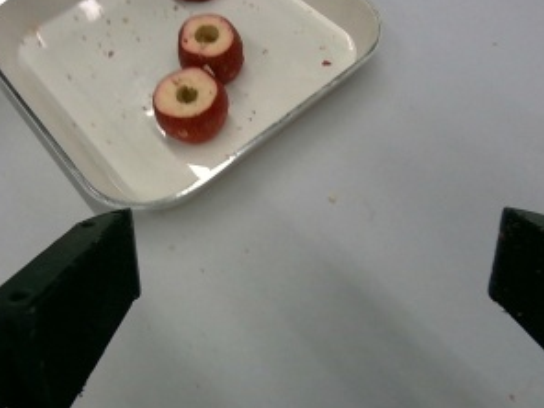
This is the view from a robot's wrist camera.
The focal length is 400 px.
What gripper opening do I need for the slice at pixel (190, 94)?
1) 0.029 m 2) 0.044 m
1
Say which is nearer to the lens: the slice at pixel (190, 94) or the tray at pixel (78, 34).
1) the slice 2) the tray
1
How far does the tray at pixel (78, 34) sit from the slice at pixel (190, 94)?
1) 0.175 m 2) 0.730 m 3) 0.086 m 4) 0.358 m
3
